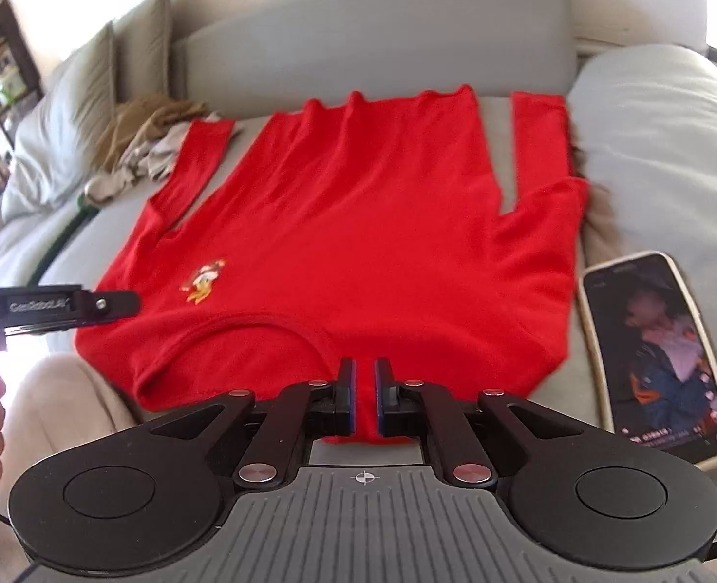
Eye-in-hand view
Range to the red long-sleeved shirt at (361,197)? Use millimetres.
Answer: 364
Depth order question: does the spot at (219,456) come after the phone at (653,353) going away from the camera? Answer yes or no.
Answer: No
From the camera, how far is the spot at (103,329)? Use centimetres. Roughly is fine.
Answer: 28
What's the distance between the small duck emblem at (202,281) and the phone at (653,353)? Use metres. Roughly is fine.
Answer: 0.35
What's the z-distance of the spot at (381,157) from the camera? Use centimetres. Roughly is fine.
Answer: 42
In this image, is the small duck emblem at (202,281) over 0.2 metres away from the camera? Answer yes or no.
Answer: Yes
